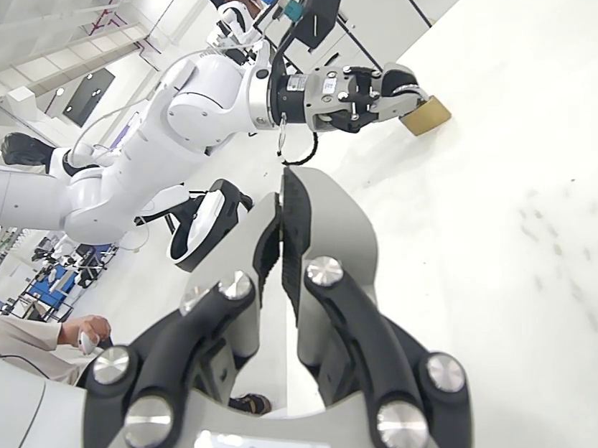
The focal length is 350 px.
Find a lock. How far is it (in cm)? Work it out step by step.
Location: (428, 115)
Endpoints: (411, 130), (443, 105)
Apparent span = √((443 - 411)² + (130 - 105)²) = 41 px
Real span ≈ 4.1 cm
Depth = focal length × real span / apparent span = 350 × 4.1 / 41 = 35.0 cm
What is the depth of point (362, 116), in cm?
36.5
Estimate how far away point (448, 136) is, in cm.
34.2
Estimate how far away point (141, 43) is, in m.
5.624
